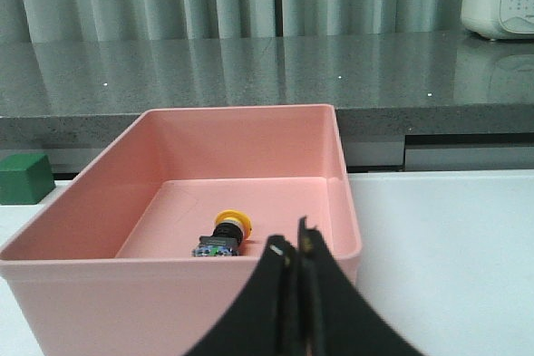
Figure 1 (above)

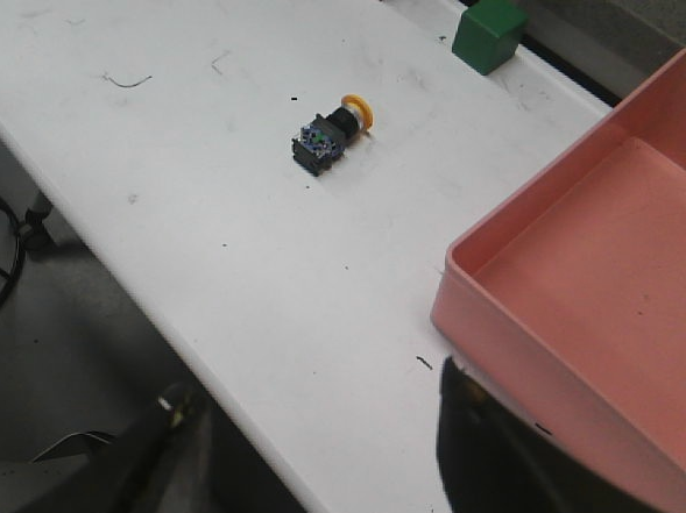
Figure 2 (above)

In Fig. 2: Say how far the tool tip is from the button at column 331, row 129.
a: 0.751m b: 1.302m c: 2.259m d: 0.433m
d
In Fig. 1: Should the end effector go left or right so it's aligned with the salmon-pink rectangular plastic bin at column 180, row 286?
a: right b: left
b
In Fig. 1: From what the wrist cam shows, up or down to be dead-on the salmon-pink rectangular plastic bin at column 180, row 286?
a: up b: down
b
